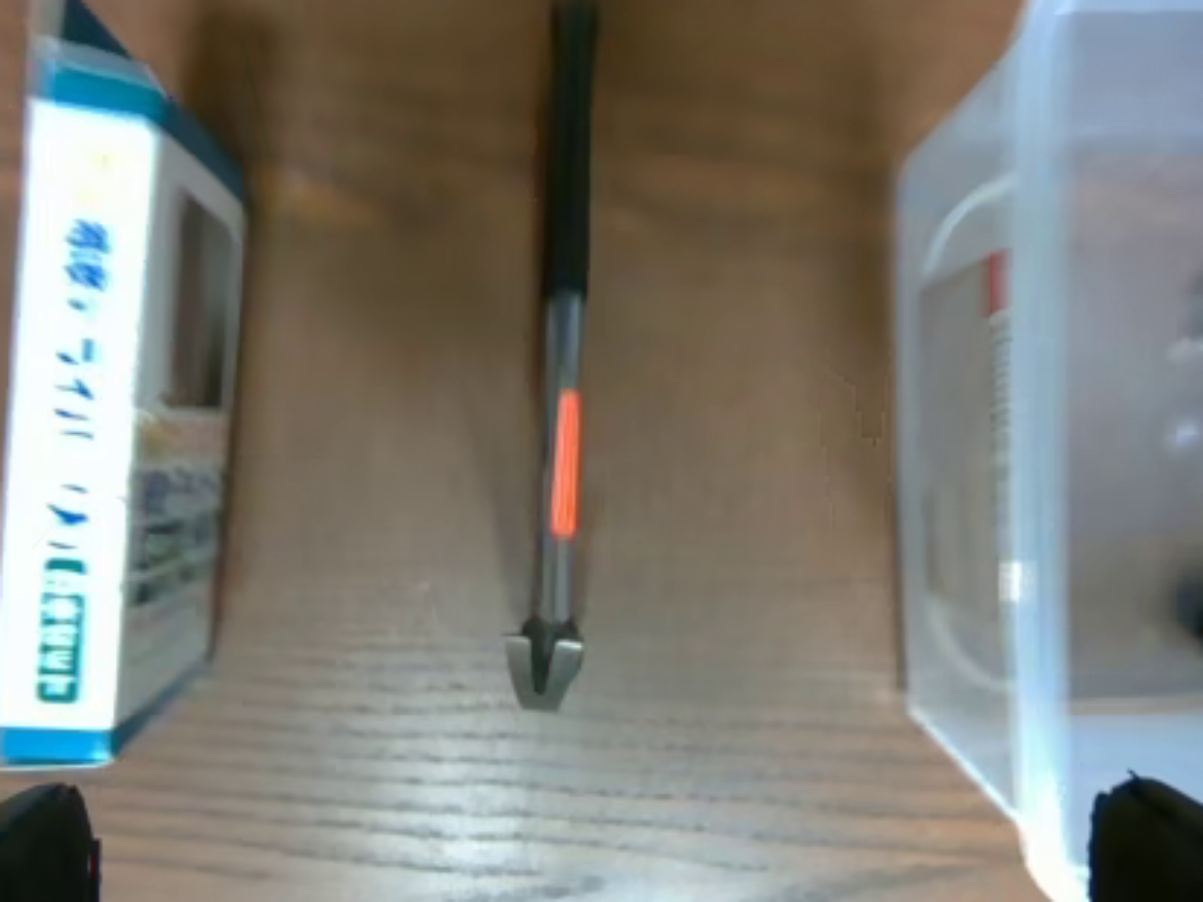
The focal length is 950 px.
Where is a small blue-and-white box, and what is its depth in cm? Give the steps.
Location: (121, 378)
Opposite edges: (99, 766), (142, 64)
Span in the image = √((142 - 99)² + (766 - 64)²) = 703 px
True span ≈ 13.4 cm
Distance = focal length × true span / span in the image = 950 × 13.4 / 703 = 18.1 cm
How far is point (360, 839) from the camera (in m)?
0.26
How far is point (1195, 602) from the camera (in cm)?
27.8
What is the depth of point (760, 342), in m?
0.27
